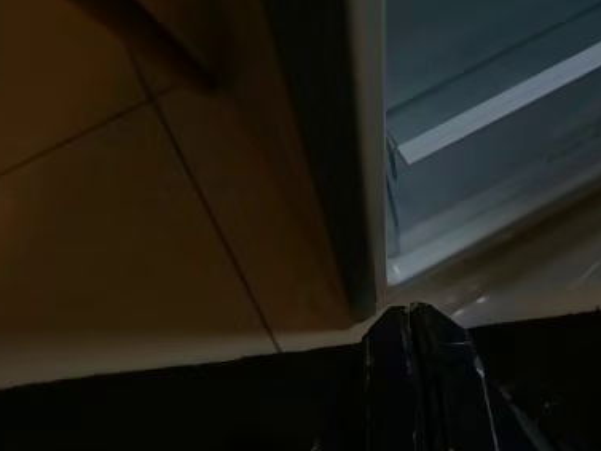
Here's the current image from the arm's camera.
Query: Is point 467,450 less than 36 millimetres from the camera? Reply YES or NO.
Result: NO.
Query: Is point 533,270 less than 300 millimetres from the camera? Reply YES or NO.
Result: NO.
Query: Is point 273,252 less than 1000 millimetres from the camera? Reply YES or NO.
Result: YES.
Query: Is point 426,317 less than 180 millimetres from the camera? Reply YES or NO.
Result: YES.
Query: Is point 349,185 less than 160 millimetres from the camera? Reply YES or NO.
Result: NO.
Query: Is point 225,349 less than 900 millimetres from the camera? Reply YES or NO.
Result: YES.
